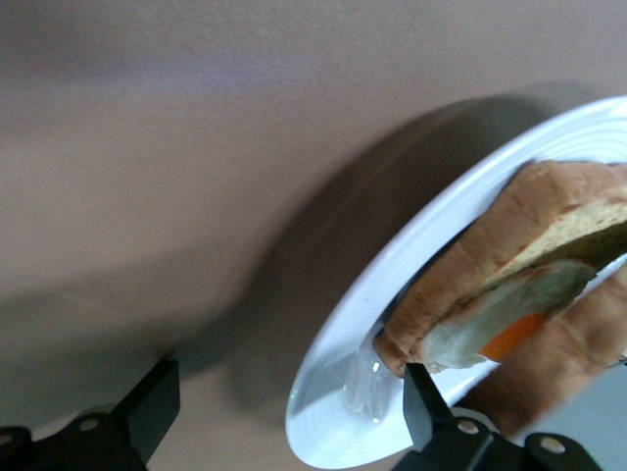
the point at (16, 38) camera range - 7 centimeters
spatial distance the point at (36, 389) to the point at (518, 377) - 18 centimeters
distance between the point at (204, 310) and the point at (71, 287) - 4 centimeters
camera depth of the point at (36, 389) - 12 centimeters
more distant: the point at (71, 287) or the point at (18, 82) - the point at (71, 287)
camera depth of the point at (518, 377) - 16 centimeters
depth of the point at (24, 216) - 9 centimeters
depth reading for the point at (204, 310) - 14 centimeters
